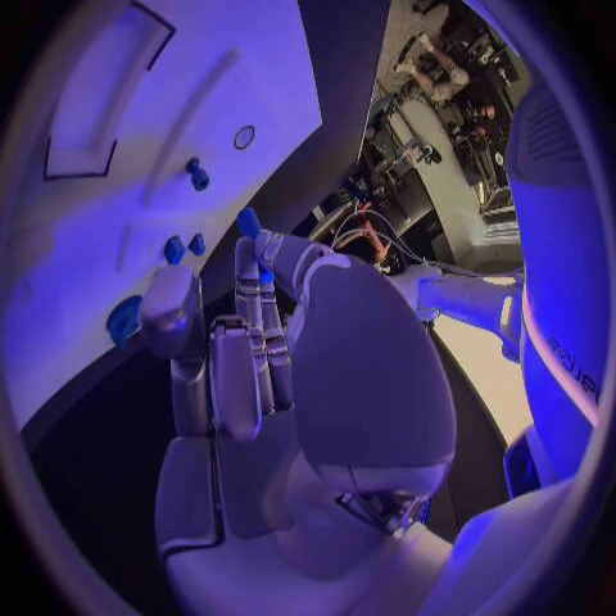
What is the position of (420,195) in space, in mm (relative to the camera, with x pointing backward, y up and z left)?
(-1059, 700, -915)

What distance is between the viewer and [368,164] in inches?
18.45

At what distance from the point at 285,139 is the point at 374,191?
44.6 centimetres

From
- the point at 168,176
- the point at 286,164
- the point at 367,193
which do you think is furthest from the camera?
the point at 367,193

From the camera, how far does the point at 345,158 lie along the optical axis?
0.378 meters

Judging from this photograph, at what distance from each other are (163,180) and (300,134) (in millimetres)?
172

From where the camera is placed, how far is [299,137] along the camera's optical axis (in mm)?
189

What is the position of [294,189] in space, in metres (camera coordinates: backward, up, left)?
(-0.339, 0.204, 0.018)

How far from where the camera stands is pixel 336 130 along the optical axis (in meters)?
0.231

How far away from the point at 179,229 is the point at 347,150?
1.241 ft

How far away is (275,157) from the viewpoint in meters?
0.190

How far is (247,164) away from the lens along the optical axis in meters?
0.162

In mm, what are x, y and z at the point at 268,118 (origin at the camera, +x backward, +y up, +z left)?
(-126, 145, 33)

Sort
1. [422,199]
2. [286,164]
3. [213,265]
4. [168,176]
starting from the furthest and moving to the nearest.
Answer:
[422,199] > [213,265] > [286,164] > [168,176]

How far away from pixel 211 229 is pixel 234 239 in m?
0.111

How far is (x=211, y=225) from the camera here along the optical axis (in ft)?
0.676

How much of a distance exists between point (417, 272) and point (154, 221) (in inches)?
19.87

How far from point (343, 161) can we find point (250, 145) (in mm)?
339

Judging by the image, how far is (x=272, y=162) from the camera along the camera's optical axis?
19.7 cm

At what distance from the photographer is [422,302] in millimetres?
370

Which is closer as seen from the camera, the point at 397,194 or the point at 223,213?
the point at 223,213

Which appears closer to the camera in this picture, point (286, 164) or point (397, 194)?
point (286, 164)

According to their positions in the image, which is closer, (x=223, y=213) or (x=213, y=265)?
(x=223, y=213)
